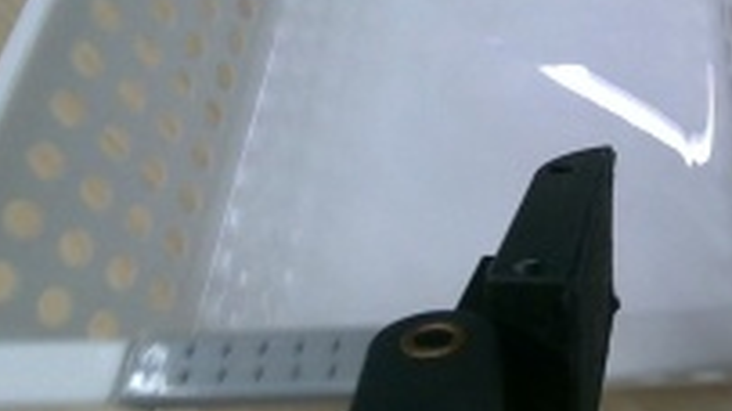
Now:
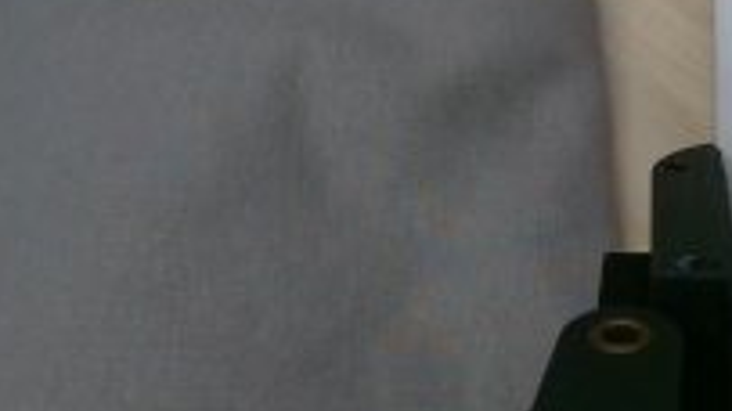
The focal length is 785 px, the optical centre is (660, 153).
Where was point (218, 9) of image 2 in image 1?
out of view
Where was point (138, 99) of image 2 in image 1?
out of view
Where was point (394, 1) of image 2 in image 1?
out of view
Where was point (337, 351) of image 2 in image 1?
out of view
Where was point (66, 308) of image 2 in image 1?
out of view
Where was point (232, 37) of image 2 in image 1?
out of view
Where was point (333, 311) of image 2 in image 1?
out of view
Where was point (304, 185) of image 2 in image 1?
out of view
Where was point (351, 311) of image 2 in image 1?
out of view
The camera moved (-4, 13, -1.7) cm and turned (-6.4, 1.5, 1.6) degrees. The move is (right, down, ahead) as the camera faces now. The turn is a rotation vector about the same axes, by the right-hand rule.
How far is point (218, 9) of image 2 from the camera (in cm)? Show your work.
Same point in image 1: out of view, so can't triangulate
Depth: about 17.4 cm
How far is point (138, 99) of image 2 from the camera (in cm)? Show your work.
Same point in image 1: out of view, so can't triangulate
Depth: about 16.2 cm
